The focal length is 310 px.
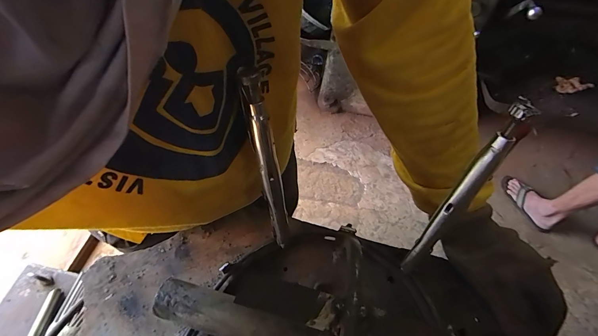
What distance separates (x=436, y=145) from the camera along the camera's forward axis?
0.934 ft

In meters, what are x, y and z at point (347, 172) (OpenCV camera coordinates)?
(0.221, 0.019, 1.407)

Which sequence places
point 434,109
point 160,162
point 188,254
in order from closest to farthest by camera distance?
point 160,162, point 434,109, point 188,254

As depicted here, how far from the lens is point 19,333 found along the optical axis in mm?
560

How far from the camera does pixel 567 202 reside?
109.5 cm

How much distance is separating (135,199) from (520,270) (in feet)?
1.158

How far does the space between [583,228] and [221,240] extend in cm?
161.4

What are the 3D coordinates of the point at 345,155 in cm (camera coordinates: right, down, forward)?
(22.0, -5.9, 145.9)

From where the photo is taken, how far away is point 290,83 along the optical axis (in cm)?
27.4

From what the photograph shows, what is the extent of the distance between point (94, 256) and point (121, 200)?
3.616 feet

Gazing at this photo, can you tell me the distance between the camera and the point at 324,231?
1.084 ft

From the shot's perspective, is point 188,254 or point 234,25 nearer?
point 234,25

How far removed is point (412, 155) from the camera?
29.7 cm

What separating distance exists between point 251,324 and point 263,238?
0.099 metres

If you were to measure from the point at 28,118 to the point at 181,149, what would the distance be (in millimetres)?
97

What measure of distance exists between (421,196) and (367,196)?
40.49 inches

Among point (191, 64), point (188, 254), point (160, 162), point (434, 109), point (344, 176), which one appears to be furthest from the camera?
point (344, 176)

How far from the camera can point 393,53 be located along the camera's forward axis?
0.248 metres

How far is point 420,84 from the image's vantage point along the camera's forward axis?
25.7 centimetres

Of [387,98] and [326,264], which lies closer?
[387,98]

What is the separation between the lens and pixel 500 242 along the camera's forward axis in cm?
30.7

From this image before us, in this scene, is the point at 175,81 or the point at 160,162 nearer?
the point at 175,81

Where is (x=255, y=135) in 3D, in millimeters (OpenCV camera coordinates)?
(-31, -23, 220)
